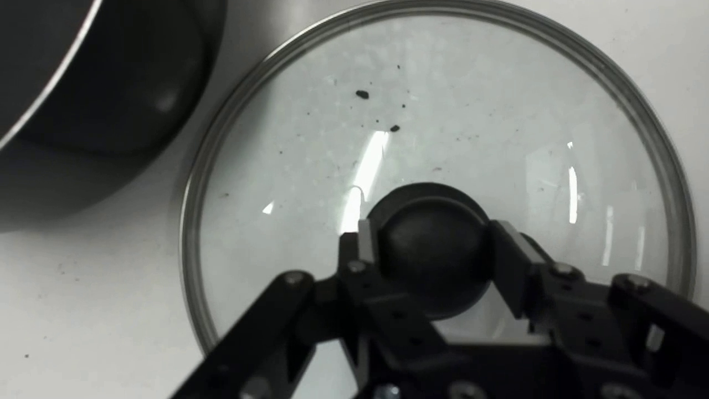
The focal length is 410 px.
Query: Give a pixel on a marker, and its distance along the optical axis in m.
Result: I don't see a marker.
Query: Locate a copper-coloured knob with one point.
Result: I don't see the copper-coloured knob anywhere in the frame.
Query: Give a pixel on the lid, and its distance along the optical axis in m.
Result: (x=443, y=83), 0.209 m
